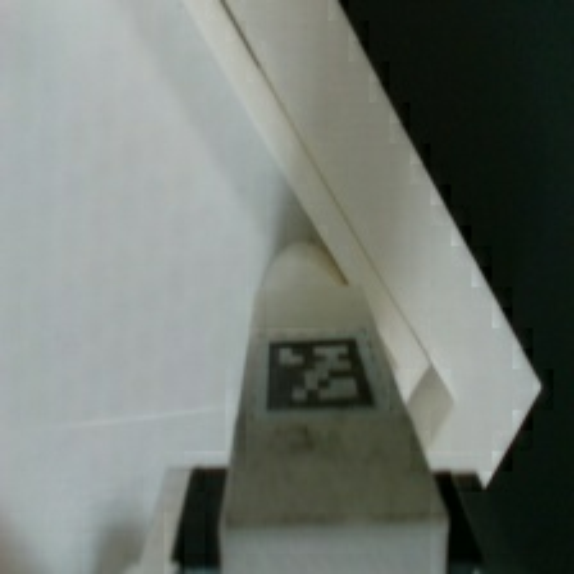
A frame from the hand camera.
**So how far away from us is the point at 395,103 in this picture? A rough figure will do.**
Looks like 5 inches.

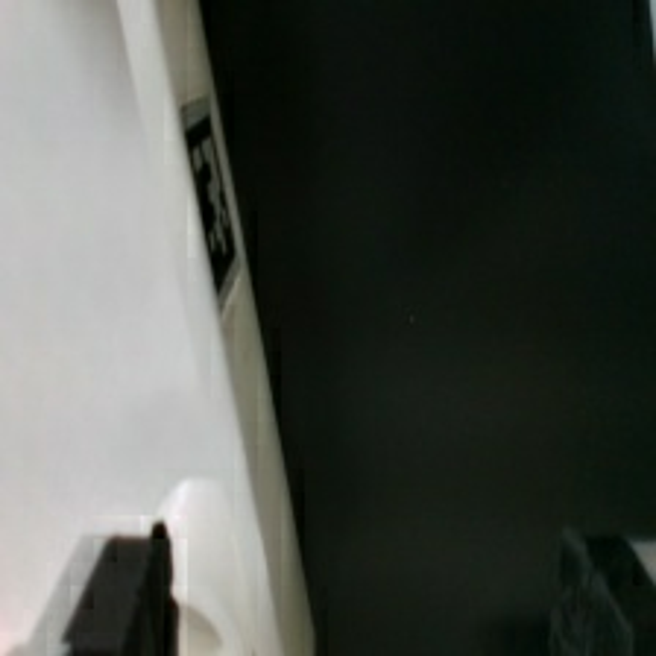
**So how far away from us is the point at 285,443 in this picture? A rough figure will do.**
Looks like 5 inches.

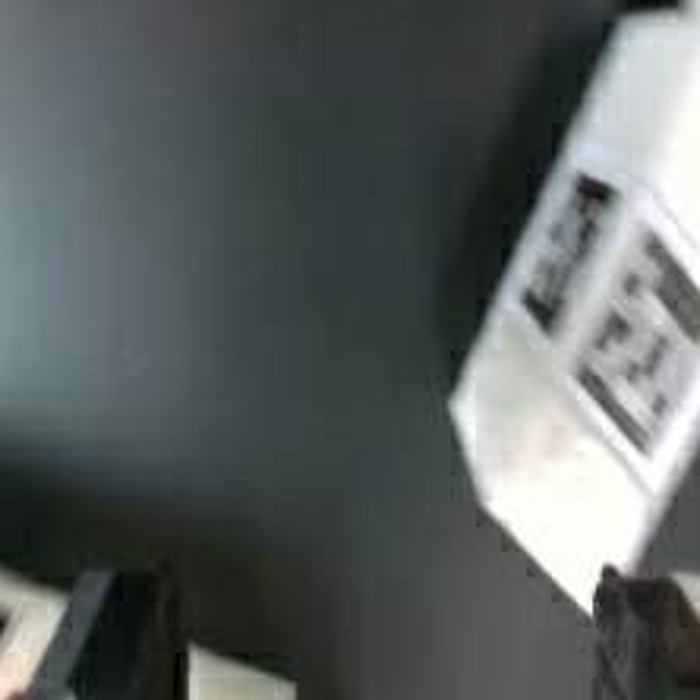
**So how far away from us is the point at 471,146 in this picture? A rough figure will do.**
Looks like 4 inches.

